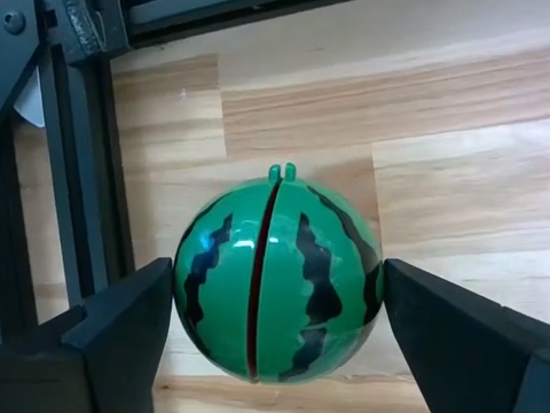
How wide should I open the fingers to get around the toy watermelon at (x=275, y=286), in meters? 0.058 m
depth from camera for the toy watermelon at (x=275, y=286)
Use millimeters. 91 mm
